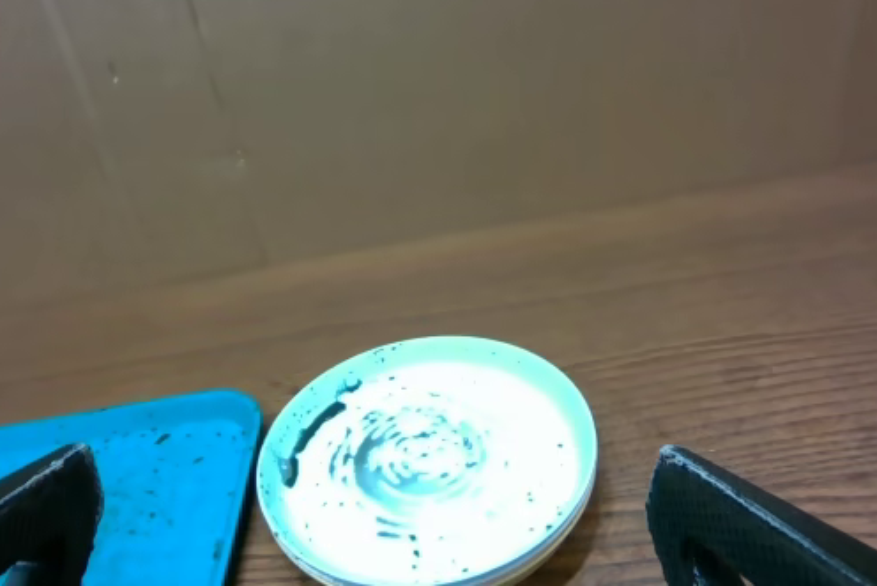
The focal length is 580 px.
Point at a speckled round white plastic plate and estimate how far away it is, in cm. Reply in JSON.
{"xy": [425, 473], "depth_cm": 31.3}
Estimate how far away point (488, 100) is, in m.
0.551
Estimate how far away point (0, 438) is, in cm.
42.9
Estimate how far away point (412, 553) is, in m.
0.272
